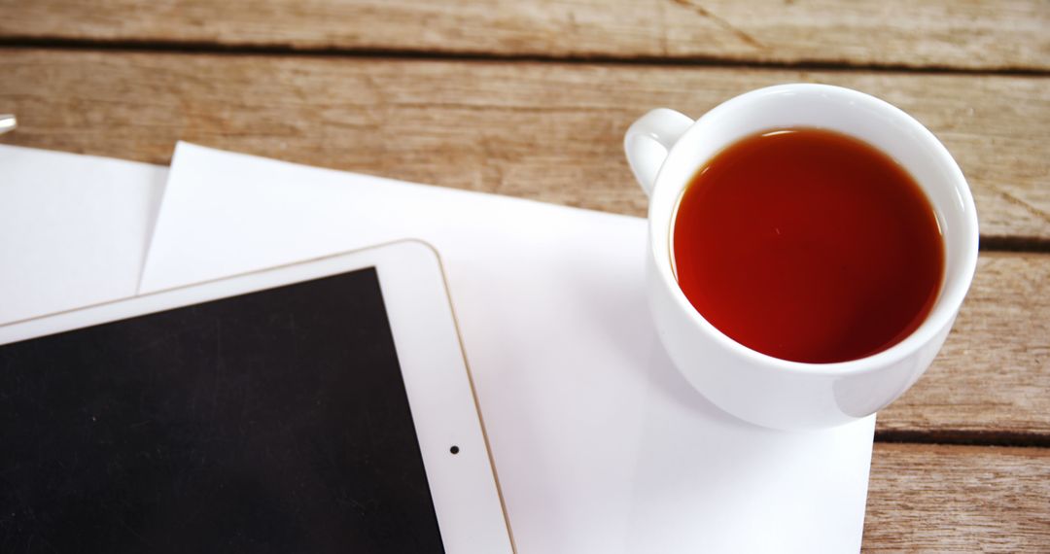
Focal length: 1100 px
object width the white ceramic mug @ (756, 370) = 91 millimeters
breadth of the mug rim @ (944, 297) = 83 millimeters
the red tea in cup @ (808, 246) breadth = 76 millimeters
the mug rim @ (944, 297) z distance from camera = 276 millimeters
